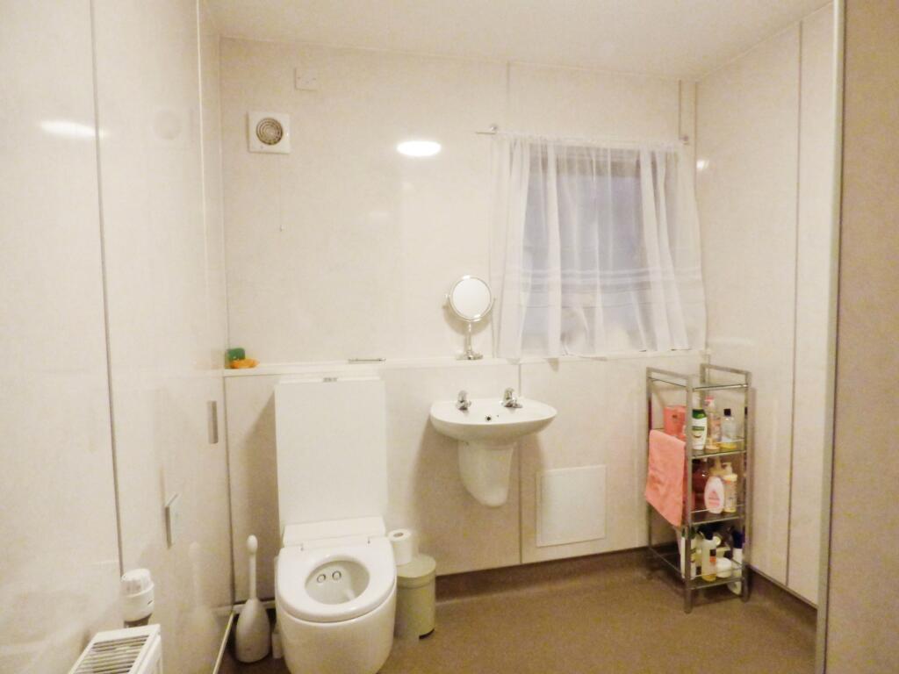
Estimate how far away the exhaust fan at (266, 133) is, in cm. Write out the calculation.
Edge pixels: (247, 132), (290, 132)
True size ≈ 17.3 cm
Size in pixels = 290 - 247 = 43 px
Focal length ≈ 520 px
Depth = focal length * true size / size in pixels = 520 * 17.3 / 43 = 209.2 cm
